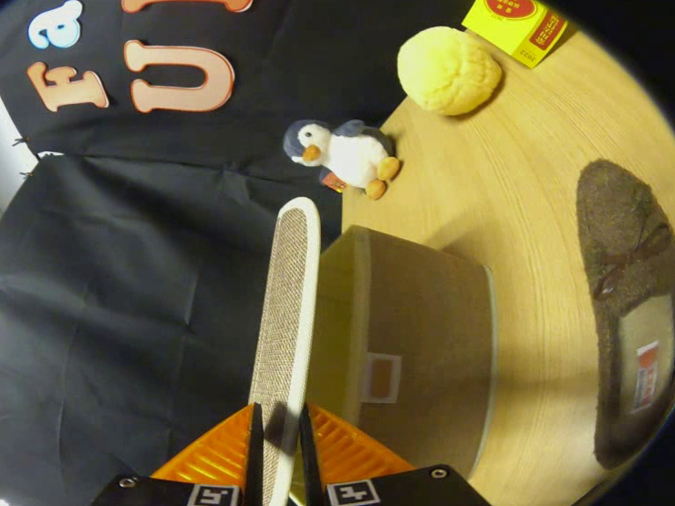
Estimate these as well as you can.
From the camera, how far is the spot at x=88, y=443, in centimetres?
47.6 cm
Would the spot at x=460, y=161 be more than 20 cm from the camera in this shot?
yes
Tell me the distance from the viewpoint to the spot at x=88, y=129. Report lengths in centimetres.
73.9 cm
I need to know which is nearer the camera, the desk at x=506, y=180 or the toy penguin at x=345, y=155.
the desk
